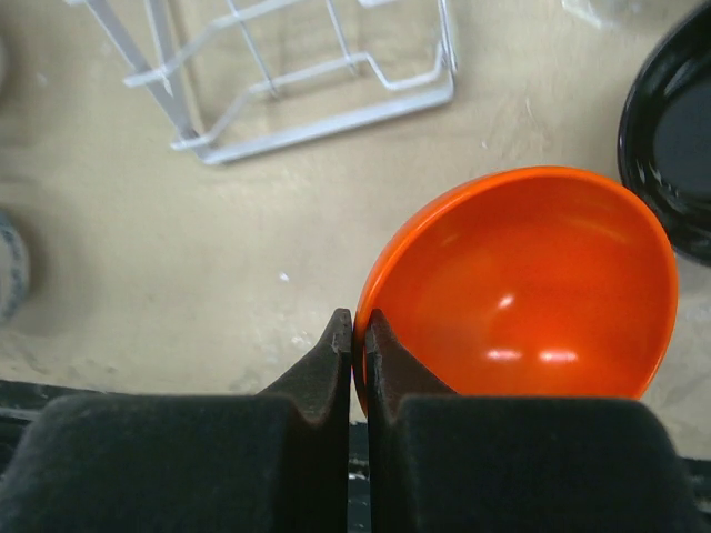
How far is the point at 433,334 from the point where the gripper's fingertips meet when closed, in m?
0.039

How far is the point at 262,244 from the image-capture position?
0.280m

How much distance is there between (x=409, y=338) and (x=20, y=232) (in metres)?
0.316

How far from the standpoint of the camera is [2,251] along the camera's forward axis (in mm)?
275

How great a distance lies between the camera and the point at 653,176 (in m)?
0.204

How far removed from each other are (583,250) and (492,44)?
0.435 feet

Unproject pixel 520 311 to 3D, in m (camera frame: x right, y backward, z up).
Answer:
(0.063, -0.175, -0.016)

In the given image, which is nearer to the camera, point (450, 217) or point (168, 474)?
point (168, 474)

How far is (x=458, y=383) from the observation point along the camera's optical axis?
0.579 ft

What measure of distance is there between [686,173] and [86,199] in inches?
14.24

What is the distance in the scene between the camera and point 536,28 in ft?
0.730

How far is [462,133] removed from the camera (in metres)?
0.241

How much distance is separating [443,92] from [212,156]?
14.2 centimetres

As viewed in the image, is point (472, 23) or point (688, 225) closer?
point (688, 225)

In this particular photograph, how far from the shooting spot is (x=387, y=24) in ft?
0.779

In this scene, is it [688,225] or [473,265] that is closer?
[473,265]

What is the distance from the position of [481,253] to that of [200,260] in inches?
7.84

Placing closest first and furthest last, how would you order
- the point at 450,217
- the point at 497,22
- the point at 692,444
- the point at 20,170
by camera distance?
the point at 450,217 → the point at 497,22 → the point at 692,444 → the point at 20,170

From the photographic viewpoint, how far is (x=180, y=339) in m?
0.308

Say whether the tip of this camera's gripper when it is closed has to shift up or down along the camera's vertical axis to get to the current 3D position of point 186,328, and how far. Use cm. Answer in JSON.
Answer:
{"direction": "down", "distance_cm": 2.3}

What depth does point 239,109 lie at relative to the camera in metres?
0.265

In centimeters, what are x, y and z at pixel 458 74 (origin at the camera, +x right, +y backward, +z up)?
(5.2, -23.5, 10.7)

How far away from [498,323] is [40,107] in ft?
1.077

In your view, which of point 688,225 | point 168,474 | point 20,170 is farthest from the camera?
point 20,170

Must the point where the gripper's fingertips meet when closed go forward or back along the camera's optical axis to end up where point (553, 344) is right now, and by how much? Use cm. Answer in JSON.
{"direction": "forward", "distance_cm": 2.6}

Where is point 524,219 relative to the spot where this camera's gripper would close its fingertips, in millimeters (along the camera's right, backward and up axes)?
(59, -5, 35)

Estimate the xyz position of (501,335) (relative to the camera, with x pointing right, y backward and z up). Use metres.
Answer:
(0.057, -0.179, -0.026)
